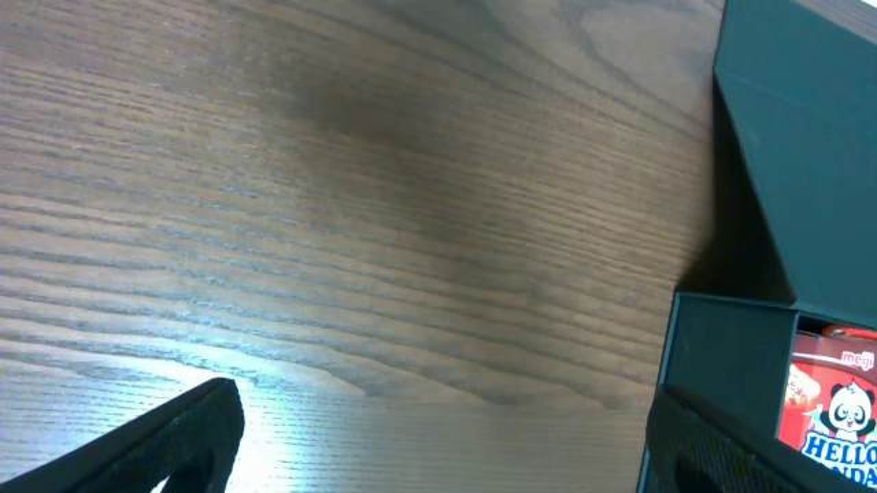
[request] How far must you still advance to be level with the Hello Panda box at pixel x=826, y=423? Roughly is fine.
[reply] About 10 cm.
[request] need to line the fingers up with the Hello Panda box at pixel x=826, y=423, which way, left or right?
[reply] Right.
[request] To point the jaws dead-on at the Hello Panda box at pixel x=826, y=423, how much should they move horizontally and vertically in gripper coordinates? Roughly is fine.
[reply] Right: 21 cm, down: 12 cm.
